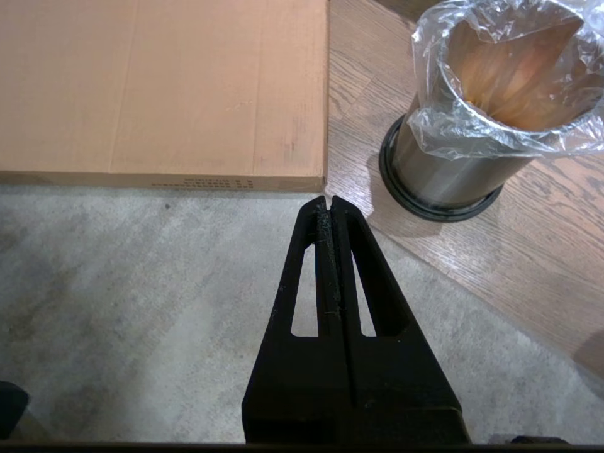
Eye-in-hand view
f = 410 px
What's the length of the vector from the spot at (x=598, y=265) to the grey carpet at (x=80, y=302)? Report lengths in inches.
36.3
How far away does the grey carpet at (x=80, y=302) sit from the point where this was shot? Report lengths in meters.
0.715
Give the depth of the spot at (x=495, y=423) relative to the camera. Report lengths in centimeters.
65.5
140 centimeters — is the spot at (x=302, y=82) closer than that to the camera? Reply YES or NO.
YES
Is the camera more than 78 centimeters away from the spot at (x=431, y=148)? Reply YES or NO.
NO
